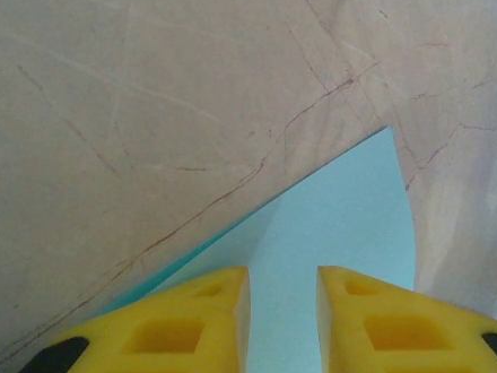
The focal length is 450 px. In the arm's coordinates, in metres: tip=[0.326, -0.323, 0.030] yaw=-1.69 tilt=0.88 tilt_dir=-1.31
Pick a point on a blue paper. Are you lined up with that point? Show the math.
Blue paper: pixel (346, 217)
Going straight down, the gripper lands at: (248, 275)
Error right in the image ≈ 0.037 m
Error up in the image ≈ 0.002 m
Image right, in the arm's axes = (cos(yaw), sin(yaw)) = (cos(-1.69), sin(-1.69)) = (-0.119, -0.993)
Image up, in the arm's axes = (-sin(yaw), cos(yaw)) = (0.993, -0.119)
Move = error right * image right + error up * image up = 0.037 * (-0.119, -0.993) + 0.002 * (0.993, -0.119) = (-0.002, -0.037) m
Goal = tip + move = (0.326, -0.323) + (-0.002, -0.037) = (0.324, -0.360) m
Distance to move = sqrt((-0.002)^2 + (-0.037)^2) = 0.037 m
Lined up (within 0.02 m)? 0.037 >= 0.02, so no
